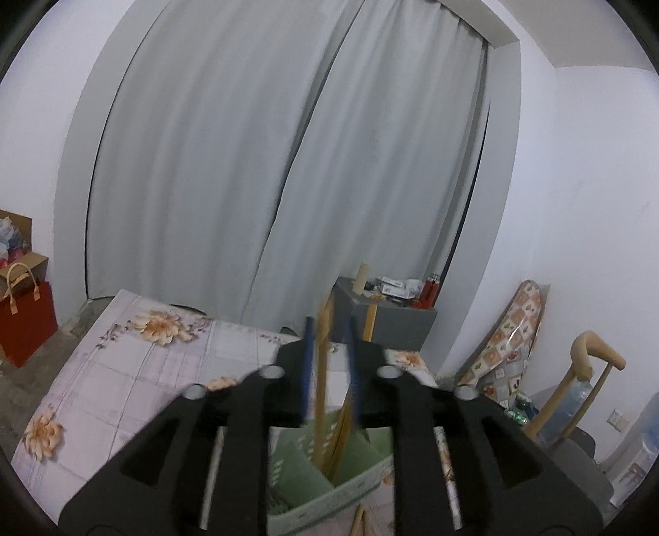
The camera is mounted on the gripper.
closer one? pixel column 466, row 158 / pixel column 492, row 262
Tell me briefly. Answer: Pixel column 492, row 262 is closer to the camera.
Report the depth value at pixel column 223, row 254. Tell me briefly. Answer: Estimated at 115.4 cm.
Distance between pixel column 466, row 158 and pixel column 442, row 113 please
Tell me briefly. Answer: Best guess: 35.6 cm.
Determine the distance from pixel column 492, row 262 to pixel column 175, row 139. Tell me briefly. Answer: Somewhere around 174.8 cm.
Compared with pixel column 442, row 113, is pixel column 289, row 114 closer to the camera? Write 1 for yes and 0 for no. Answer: 1
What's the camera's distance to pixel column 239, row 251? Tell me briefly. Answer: The depth is 115.9 cm.
